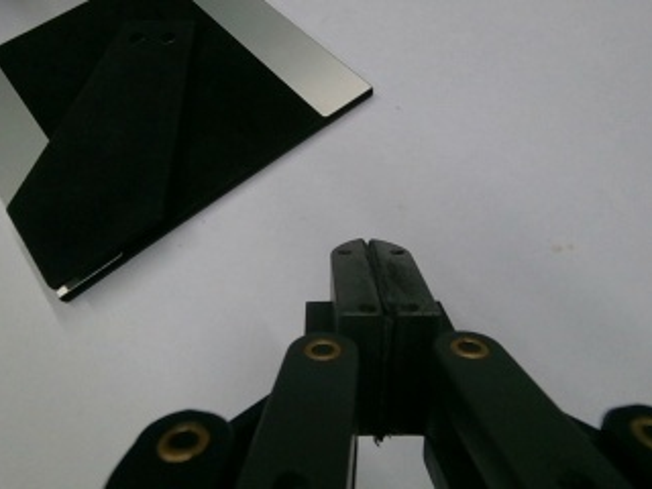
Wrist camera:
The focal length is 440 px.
Prompt: Pixel (x=47, y=76) vs pixel (x=202, y=204): is the first one farther from the camera?
Response: Yes.

Prompt: Please tell me the depth of pixel (x=127, y=300) as seen from the camera. (Unit: meters)
Response: Looks like 0.171 m.

Prompt: How far is pixel (x=602, y=155) from me, looking through this camera? (Unit: meters)
Response: Roughly 0.190 m from the viewpoint.

